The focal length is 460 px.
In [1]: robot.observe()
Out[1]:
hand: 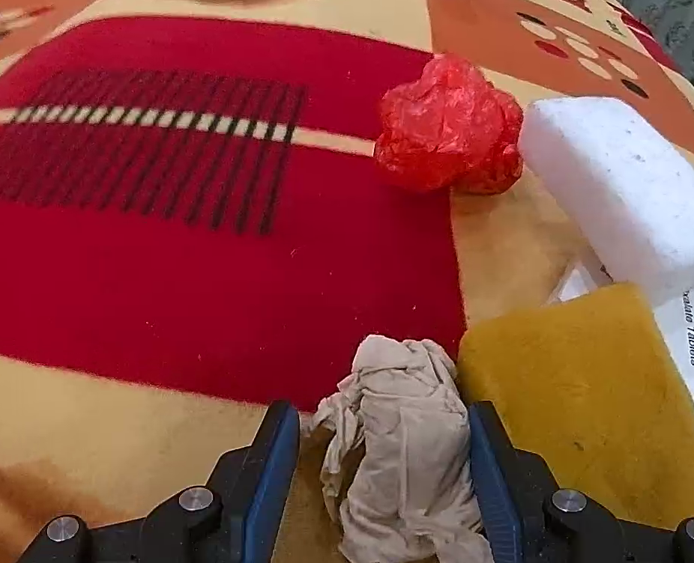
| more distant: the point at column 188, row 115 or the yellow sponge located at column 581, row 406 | point at column 188, row 115 |
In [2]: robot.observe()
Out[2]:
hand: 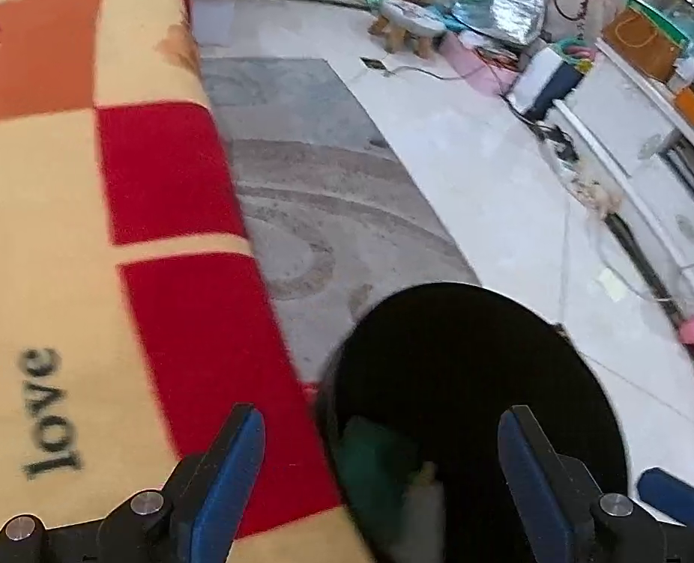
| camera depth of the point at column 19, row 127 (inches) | 9.0 |
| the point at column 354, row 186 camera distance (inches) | 41.0 |
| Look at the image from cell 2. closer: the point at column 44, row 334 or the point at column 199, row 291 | point at column 44, row 334 |
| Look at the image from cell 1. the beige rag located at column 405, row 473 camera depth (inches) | 3.9 |
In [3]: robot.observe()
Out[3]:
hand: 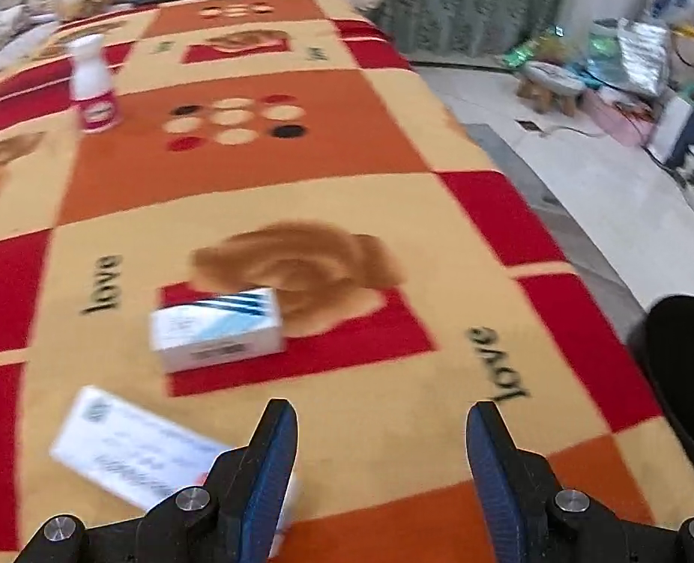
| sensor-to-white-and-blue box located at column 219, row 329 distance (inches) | 9.3 |
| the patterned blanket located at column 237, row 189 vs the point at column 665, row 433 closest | point at column 665, row 433 |
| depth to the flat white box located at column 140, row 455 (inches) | 7.6 |
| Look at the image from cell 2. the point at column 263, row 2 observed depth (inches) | 62.8 |
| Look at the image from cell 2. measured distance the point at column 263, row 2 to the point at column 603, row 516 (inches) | 77.3 |
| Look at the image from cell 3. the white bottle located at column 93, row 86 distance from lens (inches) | 15.8 |
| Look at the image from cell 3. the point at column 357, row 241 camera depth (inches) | 13.0 |
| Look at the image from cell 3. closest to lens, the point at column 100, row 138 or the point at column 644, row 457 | point at column 644, row 457 |
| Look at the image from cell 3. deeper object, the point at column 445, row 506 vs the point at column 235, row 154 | point at column 235, row 154 |
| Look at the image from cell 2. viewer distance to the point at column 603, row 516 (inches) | 2.6 |
